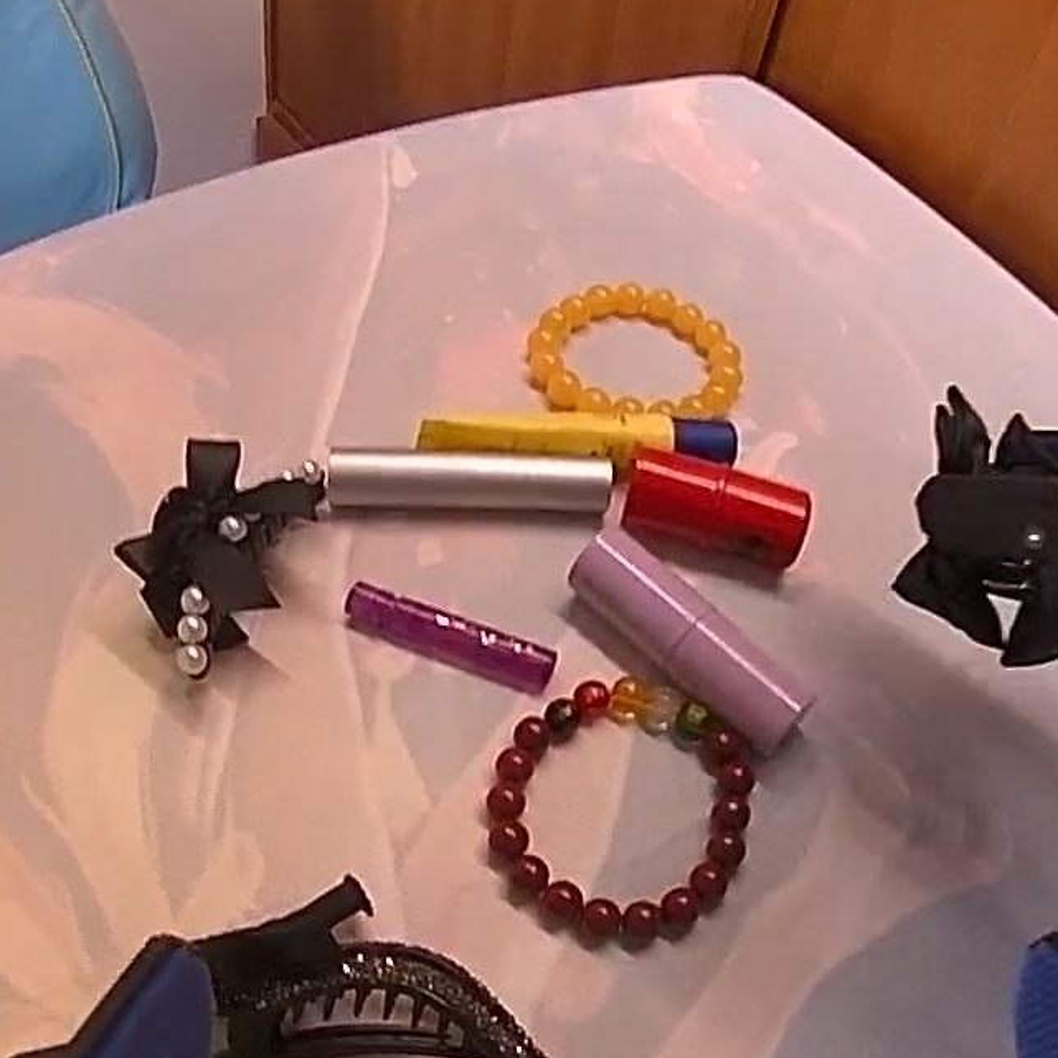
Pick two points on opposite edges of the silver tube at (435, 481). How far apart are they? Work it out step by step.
True span ≈ 8.4 cm
Edge pixels: (325, 478), (610, 487)
Apparent span = √((610 − 325)² + (487 − 478)²) = 285 px
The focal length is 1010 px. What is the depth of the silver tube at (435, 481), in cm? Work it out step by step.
Depth = focal length × true span ÷ apparent span = 1010 × 8.4 ÷ 285 = 29.8 cm
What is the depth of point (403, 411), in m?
0.319
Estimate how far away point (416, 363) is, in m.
0.331
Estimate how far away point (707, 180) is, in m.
0.425
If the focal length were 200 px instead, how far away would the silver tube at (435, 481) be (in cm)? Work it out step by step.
Depth = focal length × true span ÷ apparent span = 200 × 8.4 ÷ 285 = 5.9 cm
